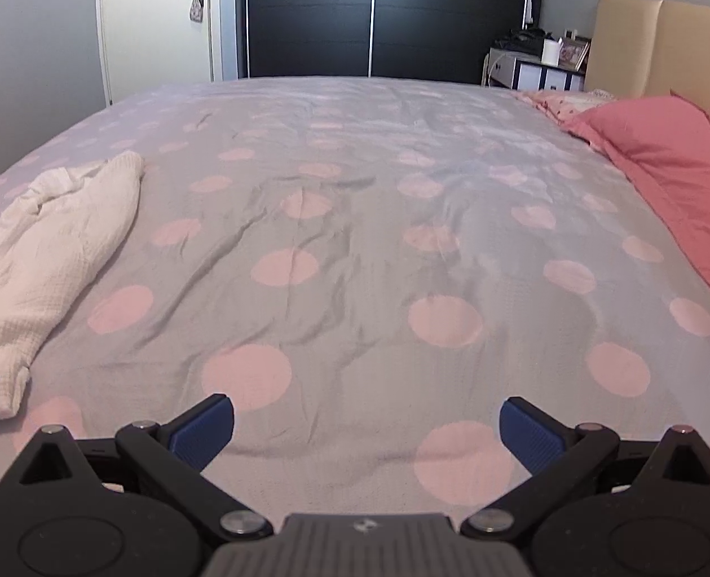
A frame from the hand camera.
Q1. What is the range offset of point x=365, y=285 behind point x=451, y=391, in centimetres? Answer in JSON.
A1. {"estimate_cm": 10.4}

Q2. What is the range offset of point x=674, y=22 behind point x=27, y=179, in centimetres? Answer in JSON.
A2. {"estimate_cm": 13.0}

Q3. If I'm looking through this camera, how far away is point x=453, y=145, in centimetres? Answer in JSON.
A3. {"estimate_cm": 78.7}

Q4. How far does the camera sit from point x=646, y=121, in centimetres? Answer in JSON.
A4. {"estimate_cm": 75.6}

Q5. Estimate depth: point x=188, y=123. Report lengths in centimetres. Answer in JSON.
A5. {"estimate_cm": 90.9}

